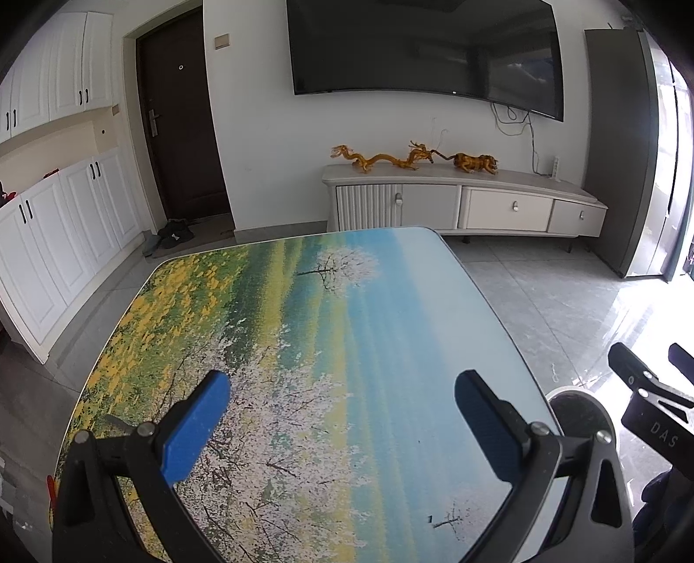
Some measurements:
Operator: Let me know the depth of the spot at pixel column 432, row 308.
Robot: 32.2 cm.
Operator: How far does the camera sit from the spot at pixel column 334, row 118?
Robot: 116.0 cm.
Operator: Estimate the distance from the camera to the spot at pixel column 513, row 151.
Robot: 123.7 cm.
Operator: How far away from the viewer does the spot at pixel column 406, row 136 sit?
Robot: 120.3 cm.
Operator: the depth at the spot at pixel column 169, row 295?
Robot: 38.4 cm.
